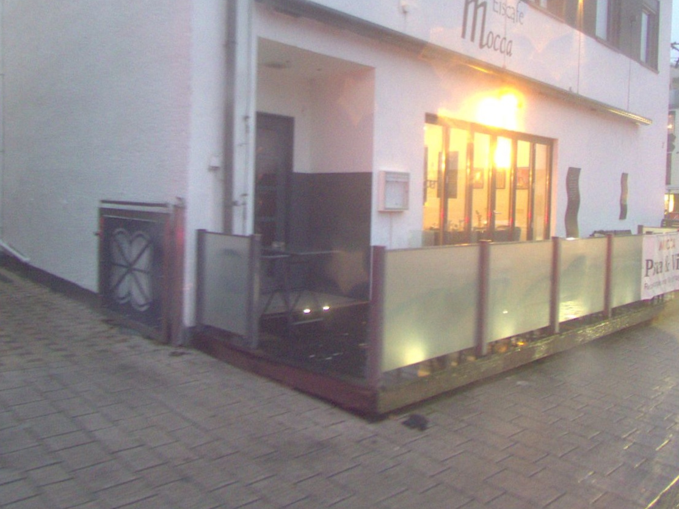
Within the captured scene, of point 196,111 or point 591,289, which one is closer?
point 196,111

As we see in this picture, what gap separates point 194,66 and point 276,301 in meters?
2.86

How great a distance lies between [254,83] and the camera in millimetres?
7227

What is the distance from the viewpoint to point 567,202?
463 inches

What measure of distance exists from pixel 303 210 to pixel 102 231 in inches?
104

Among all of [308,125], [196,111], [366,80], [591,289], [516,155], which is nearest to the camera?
[196,111]

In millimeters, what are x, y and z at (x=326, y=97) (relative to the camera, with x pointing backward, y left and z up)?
(-7906, 175, 1989)

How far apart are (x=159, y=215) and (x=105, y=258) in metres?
1.33

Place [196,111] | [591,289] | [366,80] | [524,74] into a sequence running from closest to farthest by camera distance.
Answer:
[196,111]
[591,289]
[366,80]
[524,74]

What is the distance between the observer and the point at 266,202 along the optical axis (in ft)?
28.9

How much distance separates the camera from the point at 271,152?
8627 millimetres

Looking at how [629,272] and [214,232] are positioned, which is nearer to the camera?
[214,232]

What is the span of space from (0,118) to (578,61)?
11.4 metres

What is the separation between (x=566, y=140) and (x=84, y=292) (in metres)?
8.85

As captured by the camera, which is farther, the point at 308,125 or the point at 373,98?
the point at 308,125

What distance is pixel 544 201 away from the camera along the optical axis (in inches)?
463

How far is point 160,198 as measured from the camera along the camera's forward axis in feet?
19.3

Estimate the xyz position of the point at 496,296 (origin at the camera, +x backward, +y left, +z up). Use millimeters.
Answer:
(-5344, -1317, -334)

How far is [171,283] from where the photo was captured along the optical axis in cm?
572

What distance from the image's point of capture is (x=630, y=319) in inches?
295

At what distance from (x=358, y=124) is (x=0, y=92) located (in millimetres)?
8231

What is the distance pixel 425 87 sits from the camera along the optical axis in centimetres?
811

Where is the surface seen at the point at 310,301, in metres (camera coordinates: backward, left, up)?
(-7.25, 0.36, -0.53)
